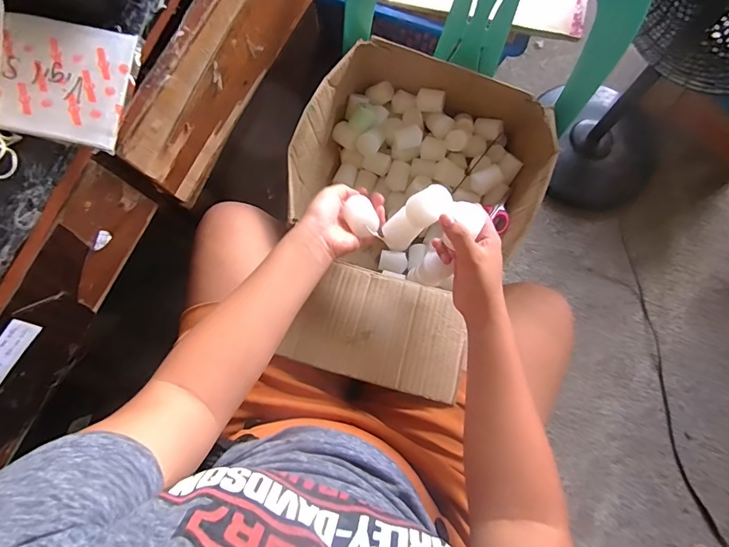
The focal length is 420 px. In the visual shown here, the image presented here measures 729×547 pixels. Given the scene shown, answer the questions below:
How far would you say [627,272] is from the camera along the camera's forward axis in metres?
1.114

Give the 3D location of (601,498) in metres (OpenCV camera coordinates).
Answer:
(0.586, 0.557, 1.032)

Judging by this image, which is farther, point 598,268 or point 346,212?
point 598,268

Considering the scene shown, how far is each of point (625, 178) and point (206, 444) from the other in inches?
47.75

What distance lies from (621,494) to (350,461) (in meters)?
0.976

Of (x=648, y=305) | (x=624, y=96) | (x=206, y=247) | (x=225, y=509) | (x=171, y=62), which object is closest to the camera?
(x=225, y=509)

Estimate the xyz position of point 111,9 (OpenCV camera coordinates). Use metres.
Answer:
(-0.248, -0.259, 0.409)

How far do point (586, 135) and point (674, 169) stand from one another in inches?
9.52

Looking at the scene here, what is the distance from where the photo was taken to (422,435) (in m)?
0.492

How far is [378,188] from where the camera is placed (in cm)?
76.0

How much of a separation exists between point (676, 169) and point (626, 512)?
89.5 centimetres

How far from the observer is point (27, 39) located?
0.398m

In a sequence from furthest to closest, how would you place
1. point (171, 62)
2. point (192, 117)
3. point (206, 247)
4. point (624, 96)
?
point (624, 96)
point (206, 247)
point (192, 117)
point (171, 62)

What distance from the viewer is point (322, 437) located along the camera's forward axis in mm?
428

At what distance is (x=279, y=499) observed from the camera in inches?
11.52

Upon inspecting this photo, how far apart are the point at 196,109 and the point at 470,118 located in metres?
0.454

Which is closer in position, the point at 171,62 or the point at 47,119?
the point at 47,119

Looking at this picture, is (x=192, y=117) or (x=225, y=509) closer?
(x=225, y=509)

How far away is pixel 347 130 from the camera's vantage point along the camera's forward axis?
2.362 feet

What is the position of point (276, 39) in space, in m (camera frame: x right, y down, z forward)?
(-0.119, -0.318, 0.567)

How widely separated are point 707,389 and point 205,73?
138.1 cm

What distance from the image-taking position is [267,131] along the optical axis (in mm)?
817

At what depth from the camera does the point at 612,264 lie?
111.9cm
